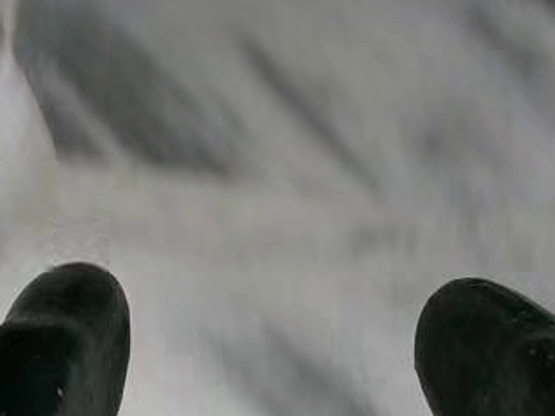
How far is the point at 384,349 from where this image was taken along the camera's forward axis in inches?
28.62

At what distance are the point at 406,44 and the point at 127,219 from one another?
0.416 meters

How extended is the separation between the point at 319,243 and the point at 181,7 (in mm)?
336

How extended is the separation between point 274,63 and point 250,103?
64 millimetres

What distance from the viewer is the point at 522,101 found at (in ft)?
2.947

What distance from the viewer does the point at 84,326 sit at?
0.248 feet

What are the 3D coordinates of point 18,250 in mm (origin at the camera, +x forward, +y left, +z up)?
(690, 260, -43)

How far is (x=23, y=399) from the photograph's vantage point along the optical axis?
62 millimetres

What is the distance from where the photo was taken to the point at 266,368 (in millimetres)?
690

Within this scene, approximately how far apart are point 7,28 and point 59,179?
0.206m

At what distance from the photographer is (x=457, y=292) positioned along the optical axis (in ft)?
0.318

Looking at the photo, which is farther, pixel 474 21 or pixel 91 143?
pixel 474 21

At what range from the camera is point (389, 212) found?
2.622 feet

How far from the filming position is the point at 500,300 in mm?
89

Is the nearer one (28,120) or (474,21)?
(28,120)

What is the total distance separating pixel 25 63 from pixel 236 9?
26.1 centimetres

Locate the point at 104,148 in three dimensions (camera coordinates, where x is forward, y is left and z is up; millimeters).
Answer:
(762, 188, 65)

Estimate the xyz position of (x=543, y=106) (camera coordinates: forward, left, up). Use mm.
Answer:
(902, -327, 124)

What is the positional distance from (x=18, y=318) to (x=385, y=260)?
711 mm

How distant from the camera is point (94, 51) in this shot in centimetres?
81.3
